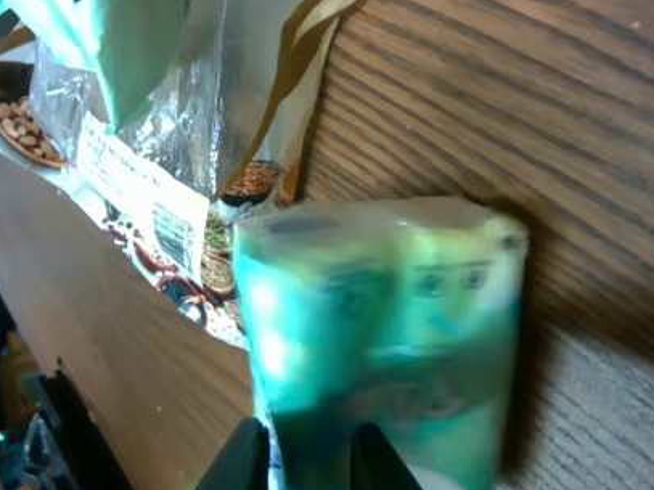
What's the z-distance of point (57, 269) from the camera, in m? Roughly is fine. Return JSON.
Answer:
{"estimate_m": 0.36}
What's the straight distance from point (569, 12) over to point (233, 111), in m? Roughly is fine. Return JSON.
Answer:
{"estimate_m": 0.07}
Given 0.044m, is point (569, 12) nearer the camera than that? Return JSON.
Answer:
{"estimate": false}
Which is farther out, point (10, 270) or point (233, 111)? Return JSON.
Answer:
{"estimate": "point (10, 270)"}
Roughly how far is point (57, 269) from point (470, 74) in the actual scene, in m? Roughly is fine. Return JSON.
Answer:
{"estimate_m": 0.34}
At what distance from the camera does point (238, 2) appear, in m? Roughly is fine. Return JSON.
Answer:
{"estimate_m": 0.11}
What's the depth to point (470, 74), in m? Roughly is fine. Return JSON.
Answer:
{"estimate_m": 0.11}
